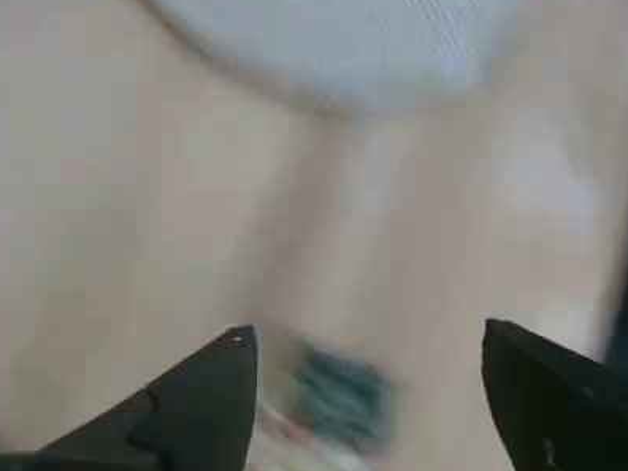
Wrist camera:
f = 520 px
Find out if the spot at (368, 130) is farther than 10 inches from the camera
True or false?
false
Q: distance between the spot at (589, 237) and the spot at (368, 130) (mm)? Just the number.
129
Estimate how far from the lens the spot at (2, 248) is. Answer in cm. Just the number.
14.4
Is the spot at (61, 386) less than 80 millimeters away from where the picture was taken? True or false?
false
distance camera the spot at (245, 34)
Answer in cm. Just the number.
16.9
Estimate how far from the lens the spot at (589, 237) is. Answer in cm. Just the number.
24.4
